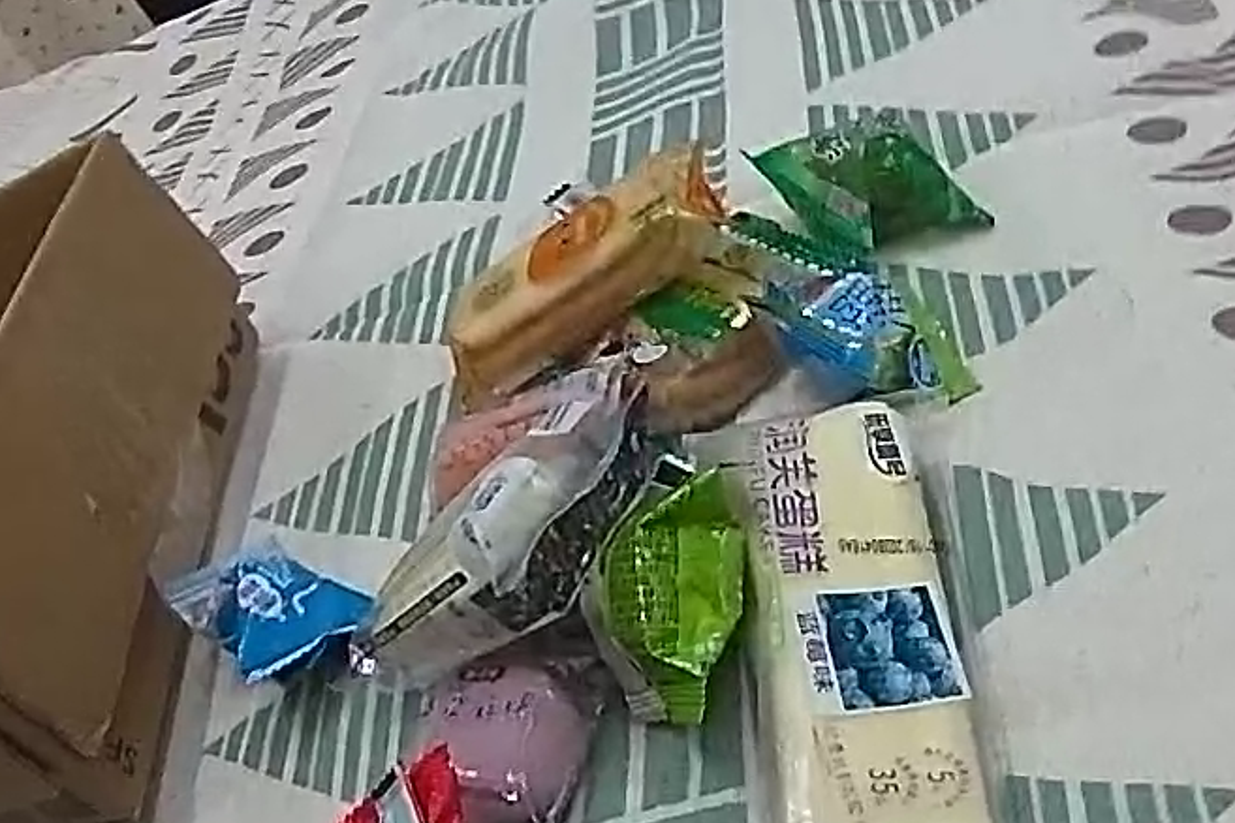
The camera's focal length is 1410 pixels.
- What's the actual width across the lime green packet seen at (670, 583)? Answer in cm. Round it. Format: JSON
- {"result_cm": 3}
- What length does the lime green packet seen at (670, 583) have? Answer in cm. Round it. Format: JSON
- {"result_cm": 5}
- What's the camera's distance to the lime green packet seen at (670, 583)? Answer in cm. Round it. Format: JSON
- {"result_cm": 29}
